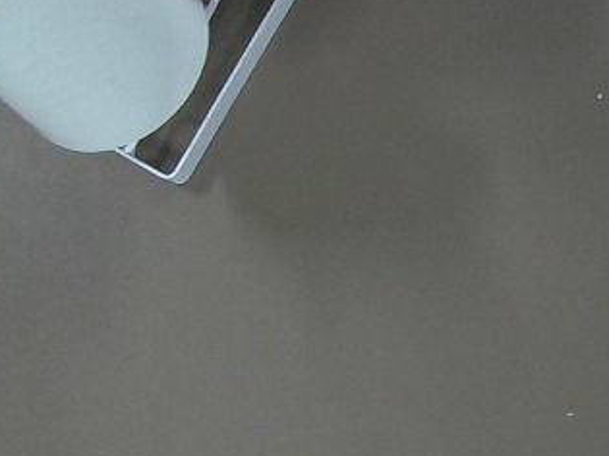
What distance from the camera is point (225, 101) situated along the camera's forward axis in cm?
39.5

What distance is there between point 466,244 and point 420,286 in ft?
0.086

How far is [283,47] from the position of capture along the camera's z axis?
39.6 centimetres

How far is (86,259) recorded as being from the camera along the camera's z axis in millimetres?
399

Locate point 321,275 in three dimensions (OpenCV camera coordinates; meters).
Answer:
(0.007, 0.020, 0.379)

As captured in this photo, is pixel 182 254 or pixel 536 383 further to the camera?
pixel 182 254

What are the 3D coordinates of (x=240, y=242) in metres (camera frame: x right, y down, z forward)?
(-0.027, 0.006, 0.388)

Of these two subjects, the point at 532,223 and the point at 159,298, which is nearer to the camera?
the point at 532,223

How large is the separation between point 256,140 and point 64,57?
142 millimetres

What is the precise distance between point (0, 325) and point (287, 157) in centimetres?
14.2

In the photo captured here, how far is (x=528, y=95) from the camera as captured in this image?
0.373 m

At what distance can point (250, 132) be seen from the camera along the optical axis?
39.3cm

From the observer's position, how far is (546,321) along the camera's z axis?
0.359 meters

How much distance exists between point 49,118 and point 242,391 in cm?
15.1

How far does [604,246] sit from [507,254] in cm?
4.0

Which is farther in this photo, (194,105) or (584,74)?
(194,105)

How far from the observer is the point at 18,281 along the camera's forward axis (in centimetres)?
40.4

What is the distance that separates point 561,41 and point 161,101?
0.591ft

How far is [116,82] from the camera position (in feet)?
0.893

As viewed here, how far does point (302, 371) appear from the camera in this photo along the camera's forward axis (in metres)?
0.376

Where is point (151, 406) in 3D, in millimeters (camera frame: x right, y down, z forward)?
(-63, 75, 386)
